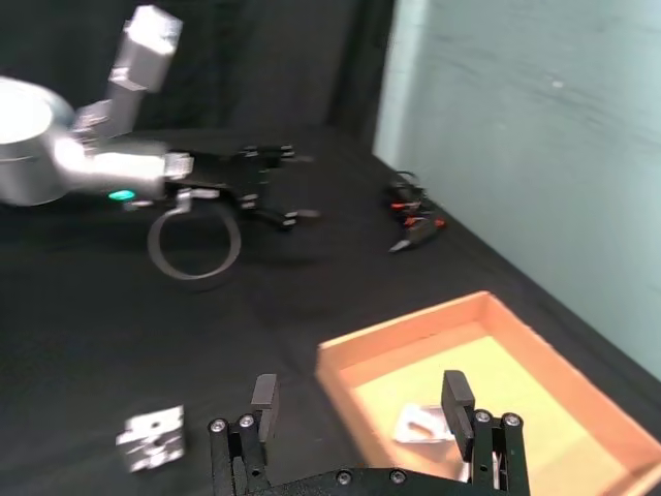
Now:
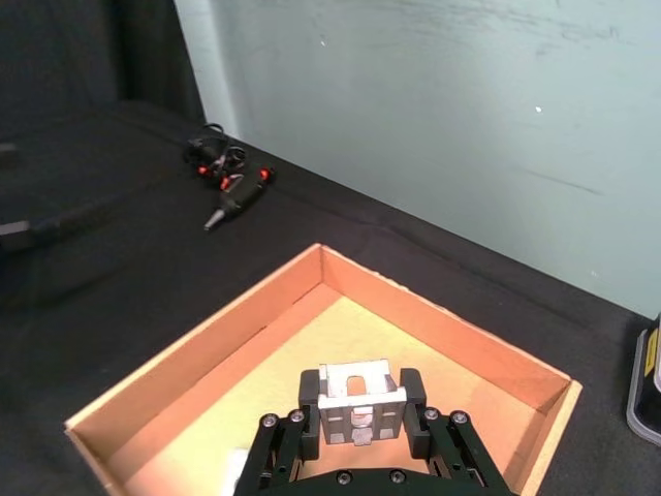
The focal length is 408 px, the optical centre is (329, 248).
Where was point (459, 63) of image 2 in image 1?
[625, 181]
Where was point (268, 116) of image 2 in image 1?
[426, 167]
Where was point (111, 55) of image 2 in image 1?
[329, 89]
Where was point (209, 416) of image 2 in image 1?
[388, 378]
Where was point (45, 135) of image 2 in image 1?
[273, 139]
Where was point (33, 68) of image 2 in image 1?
[275, 87]
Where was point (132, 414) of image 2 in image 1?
[347, 357]
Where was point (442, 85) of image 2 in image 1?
[602, 194]
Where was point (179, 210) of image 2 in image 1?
[370, 229]
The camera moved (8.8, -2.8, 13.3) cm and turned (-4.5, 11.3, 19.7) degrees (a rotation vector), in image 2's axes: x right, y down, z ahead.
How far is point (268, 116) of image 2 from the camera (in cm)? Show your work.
In image 1: (426, 167)
Lens distortion: small
Corrected for the turn = (426, 167) rotated by (4.5, -11.3, -19.7) degrees = (308, 121)
Parallax in x = 308 − 268 = 40 px
Pixels from centre = 308 − 329 = -21 px
Depth = (focal length × move right − pixels from centre × move ahead) / parallax = (408 × 8.8 − (-21) × 13.3) / 40 = (3590.4 − (-279.3)) / 40 = 3869.7 / 40 = 96.7 cm
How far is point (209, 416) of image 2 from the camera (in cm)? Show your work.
In image 1: (388, 378)
Lens distortion: small
Corrected for the turn = (388, 378) rotated by (4.5, -11.3, -19.7) degrees = (342, 329)
Parallax in x = 342 − 209 = 133 px
Pixels from centre = 342 − 329 = 13 px
Depth = (focal length × move right − pixels from centre × move ahead) / parallax = (408 × 8.8 − 13 × 13.3) / 133 = (3590.4 − 172.9) / 133 = 3417.5 / 133 = 25.7 cm
